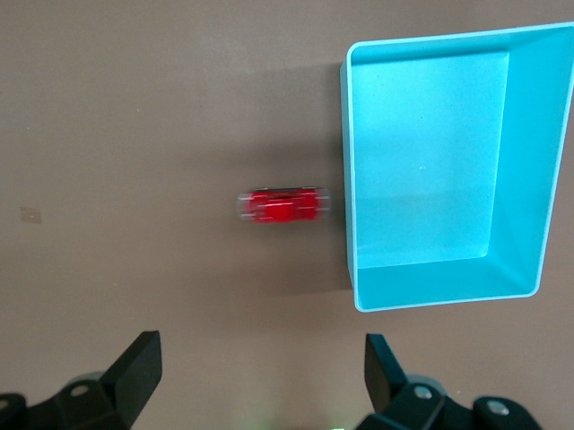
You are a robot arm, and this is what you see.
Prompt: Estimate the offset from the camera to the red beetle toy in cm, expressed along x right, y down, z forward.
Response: (-0.8, -1.5, 46.8)

